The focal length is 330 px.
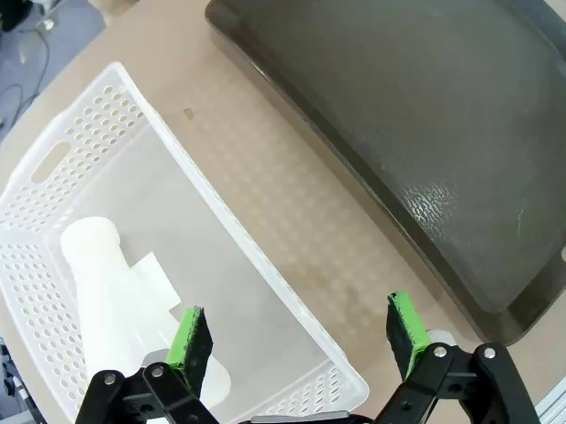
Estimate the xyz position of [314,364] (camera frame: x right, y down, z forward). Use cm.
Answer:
(2.4, 11.6, 23.5)

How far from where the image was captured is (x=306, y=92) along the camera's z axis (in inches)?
10.19

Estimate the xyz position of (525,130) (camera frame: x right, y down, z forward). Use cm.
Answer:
(21.0, -7.1, 22.8)

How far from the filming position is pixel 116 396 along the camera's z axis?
82 mm

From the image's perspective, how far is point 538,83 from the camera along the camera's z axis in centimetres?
23.0

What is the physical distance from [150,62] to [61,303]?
0.831 feet

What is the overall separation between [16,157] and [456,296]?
1.585 ft

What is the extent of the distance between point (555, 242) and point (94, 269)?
1.213 feet

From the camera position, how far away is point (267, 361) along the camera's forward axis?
0.241 m

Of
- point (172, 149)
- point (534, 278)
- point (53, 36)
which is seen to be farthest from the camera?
point (53, 36)

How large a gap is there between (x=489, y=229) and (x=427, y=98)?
117mm

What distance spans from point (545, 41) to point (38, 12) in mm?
2618

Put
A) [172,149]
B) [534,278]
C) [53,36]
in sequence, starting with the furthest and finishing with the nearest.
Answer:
1. [53,36]
2. [534,278]
3. [172,149]

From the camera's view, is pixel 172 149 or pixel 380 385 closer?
pixel 172 149

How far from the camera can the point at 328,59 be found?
261 mm

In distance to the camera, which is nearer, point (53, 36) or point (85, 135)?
point (85, 135)

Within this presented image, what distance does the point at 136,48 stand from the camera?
0.300 metres

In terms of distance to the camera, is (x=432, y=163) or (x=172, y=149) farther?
(x=432, y=163)

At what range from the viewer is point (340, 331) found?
0.776ft

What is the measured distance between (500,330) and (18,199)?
416 mm

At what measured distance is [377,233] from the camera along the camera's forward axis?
24.2 cm

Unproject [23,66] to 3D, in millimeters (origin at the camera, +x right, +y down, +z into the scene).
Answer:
(-1603, -908, 1457)

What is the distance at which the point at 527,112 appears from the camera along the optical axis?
23.0 cm
